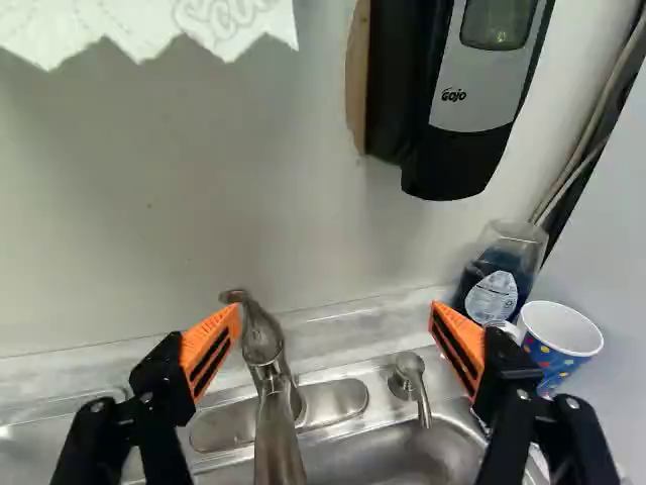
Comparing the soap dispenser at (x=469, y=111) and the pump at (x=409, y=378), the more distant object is the pump.
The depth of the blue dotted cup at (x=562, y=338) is 11.4 inches.
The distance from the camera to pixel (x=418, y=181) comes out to 8.4 inches.
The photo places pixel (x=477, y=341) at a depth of 5.1 inches.
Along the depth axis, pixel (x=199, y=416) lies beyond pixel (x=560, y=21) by 4.8 inches.
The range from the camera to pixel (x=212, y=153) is 9.7 inches.
